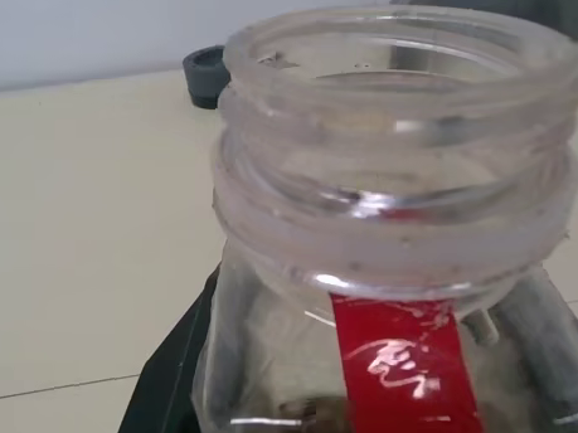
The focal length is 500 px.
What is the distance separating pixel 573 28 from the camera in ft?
1.391

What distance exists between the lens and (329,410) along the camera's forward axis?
0.073m

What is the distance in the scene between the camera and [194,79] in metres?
0.418

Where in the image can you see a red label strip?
[411,407]

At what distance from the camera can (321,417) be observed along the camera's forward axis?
72mm
